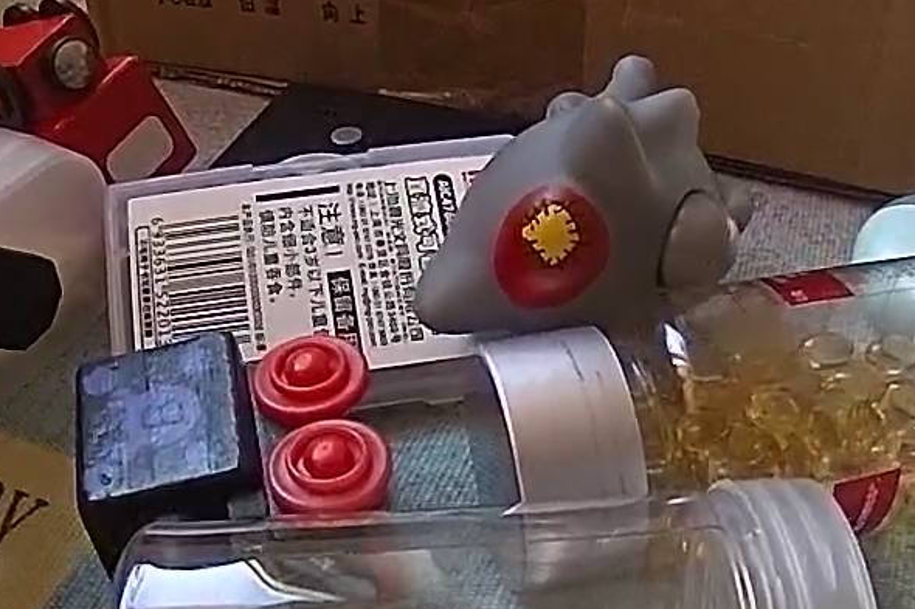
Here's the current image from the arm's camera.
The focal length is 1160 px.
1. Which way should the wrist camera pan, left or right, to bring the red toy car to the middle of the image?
left
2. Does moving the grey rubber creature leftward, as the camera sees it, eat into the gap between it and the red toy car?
yes
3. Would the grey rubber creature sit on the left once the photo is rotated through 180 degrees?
yes
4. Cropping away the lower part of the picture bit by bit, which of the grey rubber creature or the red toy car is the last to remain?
the red toy car
